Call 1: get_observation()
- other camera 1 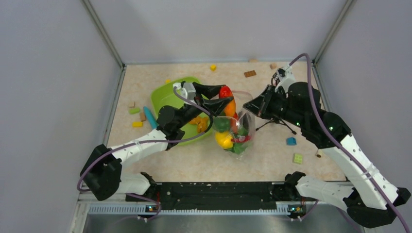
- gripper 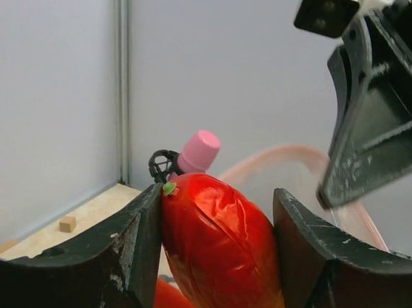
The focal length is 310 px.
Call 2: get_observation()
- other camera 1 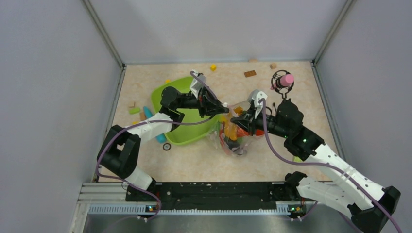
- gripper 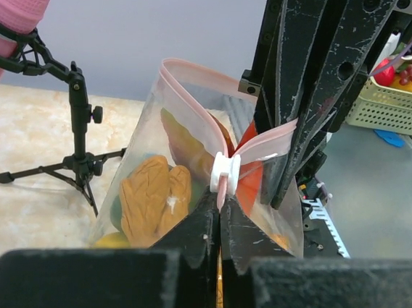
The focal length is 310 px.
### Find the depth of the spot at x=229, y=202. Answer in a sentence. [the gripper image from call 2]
The spot at x=229, y=202 appears at a camera distance of 119 mm.

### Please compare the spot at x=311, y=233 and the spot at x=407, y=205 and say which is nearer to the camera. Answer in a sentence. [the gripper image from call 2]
Weighing the spot at x=311, y=233 against the spot at x=407, y=205 for camera distance, the nearer is the spot at x=311, y=233.

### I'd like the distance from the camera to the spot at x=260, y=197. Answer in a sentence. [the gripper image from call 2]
Measured from the camera, the spot at x=260, y=197 is 164 mm away.

